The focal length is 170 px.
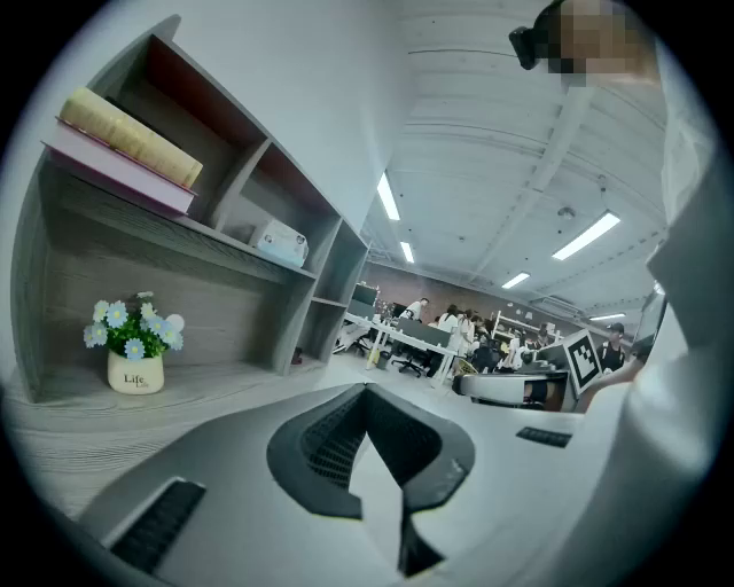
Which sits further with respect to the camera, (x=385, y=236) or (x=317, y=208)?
(x=385, y=236)

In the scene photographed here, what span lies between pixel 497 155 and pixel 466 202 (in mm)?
903

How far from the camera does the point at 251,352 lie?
502 mm

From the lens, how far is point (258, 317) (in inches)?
19.74

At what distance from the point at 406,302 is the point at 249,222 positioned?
490.7 cm

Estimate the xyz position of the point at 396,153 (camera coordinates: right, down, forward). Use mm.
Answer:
(347, -1711, 1751)

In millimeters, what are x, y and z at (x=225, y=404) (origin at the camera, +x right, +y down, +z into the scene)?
(-316, 247, 279)

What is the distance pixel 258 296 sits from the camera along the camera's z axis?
1.583 feet

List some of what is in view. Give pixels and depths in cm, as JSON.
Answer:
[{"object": "tissue pack", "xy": [281, 244], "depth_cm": 39.9}]

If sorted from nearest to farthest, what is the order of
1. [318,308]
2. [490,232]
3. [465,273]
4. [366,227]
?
[318,308] < [490,232] < [366,227] < [465,273]

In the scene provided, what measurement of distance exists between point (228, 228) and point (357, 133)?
69.0cm

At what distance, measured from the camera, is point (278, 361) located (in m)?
0.512

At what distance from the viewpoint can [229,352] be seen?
0.427 m

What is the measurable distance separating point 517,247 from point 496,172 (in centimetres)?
171.0

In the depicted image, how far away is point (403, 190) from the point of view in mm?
2415

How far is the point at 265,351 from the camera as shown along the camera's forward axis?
1.771 ft

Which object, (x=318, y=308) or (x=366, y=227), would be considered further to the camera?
(x=366, y=227)

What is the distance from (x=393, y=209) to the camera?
2.460m
